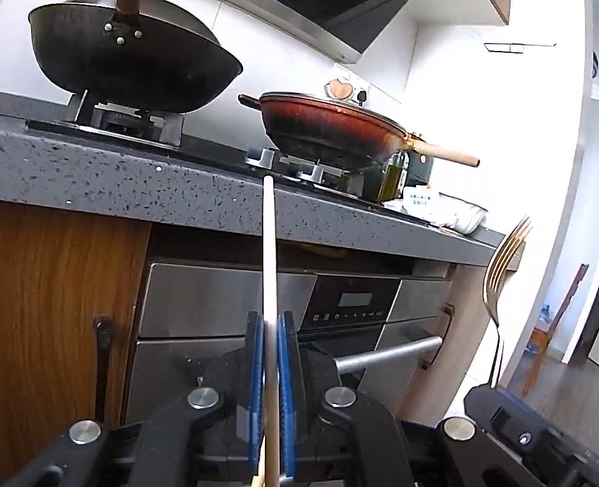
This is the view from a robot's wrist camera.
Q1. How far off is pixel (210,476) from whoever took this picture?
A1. Around 6.6 cm

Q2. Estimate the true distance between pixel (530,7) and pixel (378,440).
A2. Around 143.3 cm

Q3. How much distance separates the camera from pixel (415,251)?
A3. Around 51.7 cm

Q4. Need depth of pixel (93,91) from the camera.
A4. Around 42.0 cm

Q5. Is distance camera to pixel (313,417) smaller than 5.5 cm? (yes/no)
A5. No

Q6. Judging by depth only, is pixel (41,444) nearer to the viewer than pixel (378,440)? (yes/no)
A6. No

